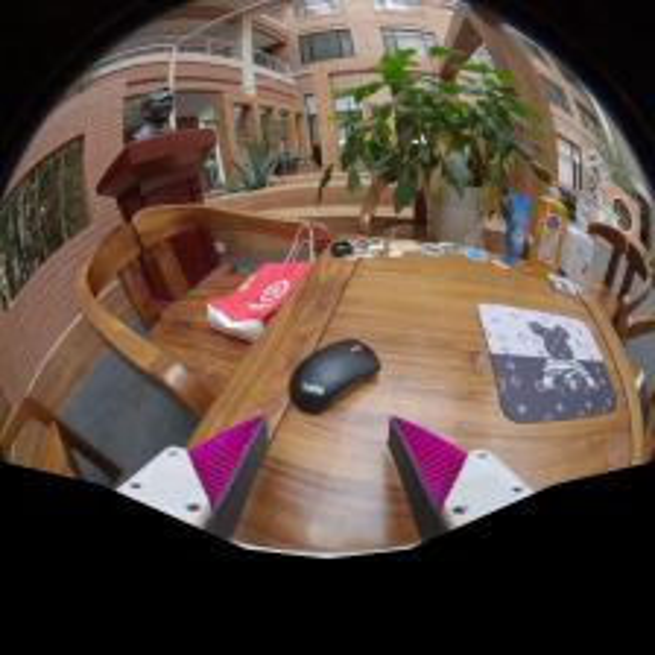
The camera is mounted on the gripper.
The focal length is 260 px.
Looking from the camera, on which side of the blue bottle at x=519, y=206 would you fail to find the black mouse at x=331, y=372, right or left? right
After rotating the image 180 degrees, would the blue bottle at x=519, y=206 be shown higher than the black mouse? no
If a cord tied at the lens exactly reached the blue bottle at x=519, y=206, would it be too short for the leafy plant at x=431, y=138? yes
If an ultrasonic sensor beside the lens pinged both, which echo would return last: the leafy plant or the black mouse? the leafy plant
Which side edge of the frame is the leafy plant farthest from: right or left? left
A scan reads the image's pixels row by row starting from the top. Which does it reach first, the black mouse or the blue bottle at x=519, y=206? the blue bottle
